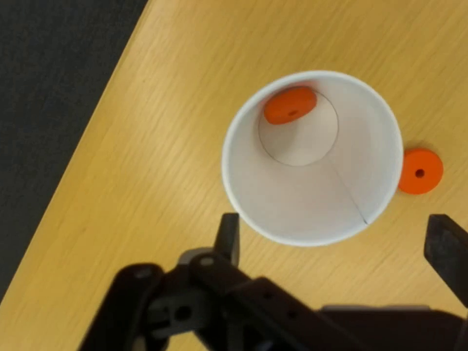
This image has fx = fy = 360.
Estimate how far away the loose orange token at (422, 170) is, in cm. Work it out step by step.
Real span ≈ 3.6 cm
Opposite edges: (418, 194), (426, 149)
Span in pixels = √((426 - 418)² + (194 - 149)²) = 46 px
Depth = focal length × real span / span in pixels = 360 × 3.6 / 46 = 28.2 cm
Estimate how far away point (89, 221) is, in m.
0.306
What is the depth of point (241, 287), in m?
0.095
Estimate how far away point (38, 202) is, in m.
1.411
